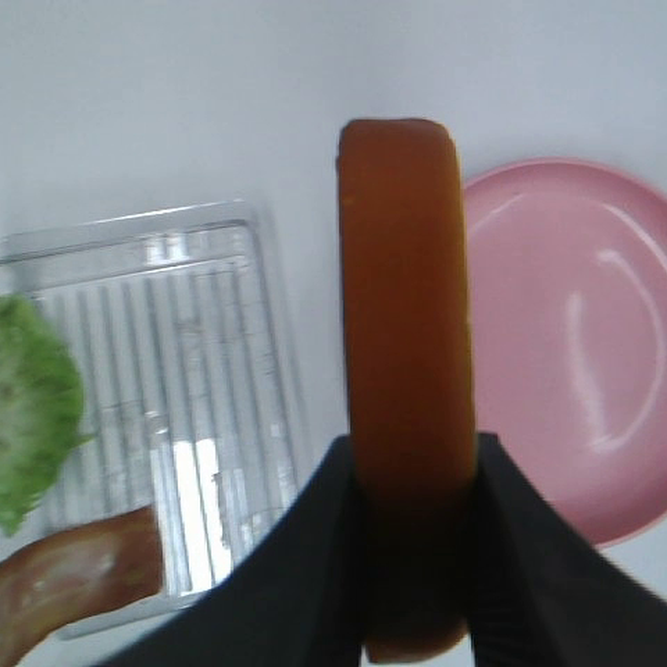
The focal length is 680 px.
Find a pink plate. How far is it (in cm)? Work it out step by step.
Location: (607, 355)
Edges: (596, 164), (617, 539)
Apparent span = sqrt((617 - 596)**2 + (539 - 164)**2) = 376 px
True span ~ 20.3 cm
Depth = focal length * true span / apparent span = 680 * 20.3 / 376 = 36.7 cm
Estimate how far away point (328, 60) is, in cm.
39.9
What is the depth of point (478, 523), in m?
0.102
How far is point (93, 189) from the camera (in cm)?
36.8
